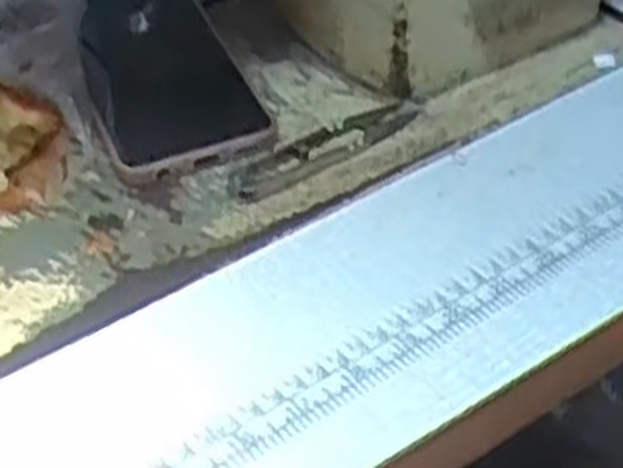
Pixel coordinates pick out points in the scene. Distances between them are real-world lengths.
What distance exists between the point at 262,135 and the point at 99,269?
98 mm

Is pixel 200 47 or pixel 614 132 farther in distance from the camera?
pixel 200 47

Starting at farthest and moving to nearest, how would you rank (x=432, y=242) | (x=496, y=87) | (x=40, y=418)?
(x=496, y=87) → (x=432, y=242) → (x=40, y=418)

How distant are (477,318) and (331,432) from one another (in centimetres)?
7.7

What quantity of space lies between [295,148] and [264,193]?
0.100ft

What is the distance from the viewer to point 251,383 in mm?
419

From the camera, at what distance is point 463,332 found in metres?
0.44

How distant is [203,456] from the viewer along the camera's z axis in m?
0.40

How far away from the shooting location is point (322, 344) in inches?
16.93

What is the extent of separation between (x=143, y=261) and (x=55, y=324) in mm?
46

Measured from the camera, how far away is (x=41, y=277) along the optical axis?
467 mm

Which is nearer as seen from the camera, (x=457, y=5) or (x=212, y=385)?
(x=212, y=385)

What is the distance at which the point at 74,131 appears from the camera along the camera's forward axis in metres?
0.51

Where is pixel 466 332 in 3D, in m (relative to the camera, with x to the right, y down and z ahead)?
(0.060, 0.038, 0.438)

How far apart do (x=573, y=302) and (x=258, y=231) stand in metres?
0.13

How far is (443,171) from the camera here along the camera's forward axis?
504 millimetres

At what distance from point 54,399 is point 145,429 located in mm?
39

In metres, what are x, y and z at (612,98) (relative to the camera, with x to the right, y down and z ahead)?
(0.140, -0.063, 0.525)

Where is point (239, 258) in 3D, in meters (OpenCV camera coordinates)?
(-0.030, 0.010, 0.469)

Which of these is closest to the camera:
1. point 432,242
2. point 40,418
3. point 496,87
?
point 40,418

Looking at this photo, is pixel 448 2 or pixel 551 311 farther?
pixel 448 2

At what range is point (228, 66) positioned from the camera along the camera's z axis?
1.801ft

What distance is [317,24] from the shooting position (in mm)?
550
